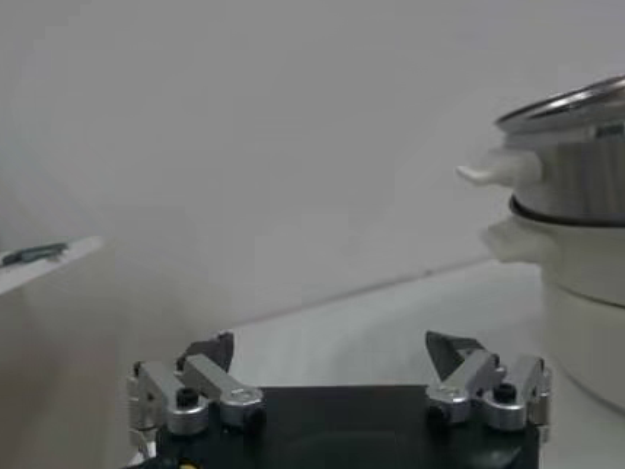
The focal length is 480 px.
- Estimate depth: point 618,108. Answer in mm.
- Maybe 269 millimetres.
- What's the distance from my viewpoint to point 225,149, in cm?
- I'd estimate 72.7 centimetres.
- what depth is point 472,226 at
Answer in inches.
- Maybe 28.3 inches.
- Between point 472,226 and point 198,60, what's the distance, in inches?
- My estimate is 18.8 inches.
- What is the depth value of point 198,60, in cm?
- Maybe 70.1 centimetres.
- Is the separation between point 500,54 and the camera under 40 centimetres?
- No.
